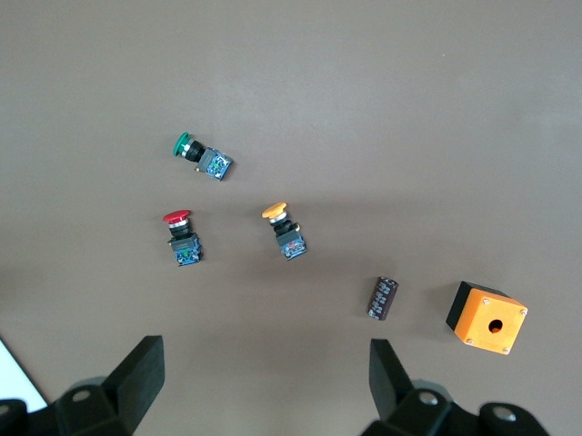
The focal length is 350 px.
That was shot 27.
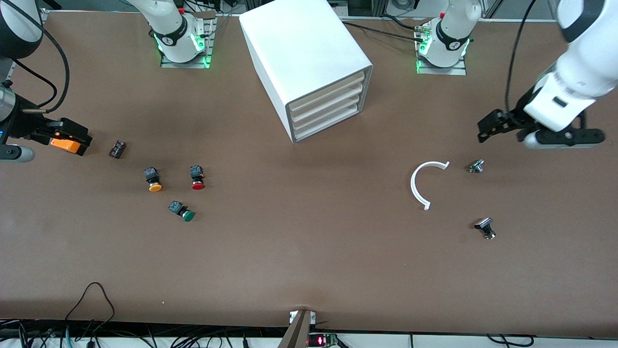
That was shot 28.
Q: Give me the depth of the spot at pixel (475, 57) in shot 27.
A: ~19.3 inches.
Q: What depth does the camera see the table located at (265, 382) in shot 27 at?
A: ~23.0 inches.
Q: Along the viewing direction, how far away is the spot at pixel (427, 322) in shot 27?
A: ~22.3 inches.
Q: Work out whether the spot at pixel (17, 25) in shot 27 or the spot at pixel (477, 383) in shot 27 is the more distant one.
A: The spot at pixel (477, 383) in shot 27.
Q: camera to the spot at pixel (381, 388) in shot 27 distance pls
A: ~5.1 inches.
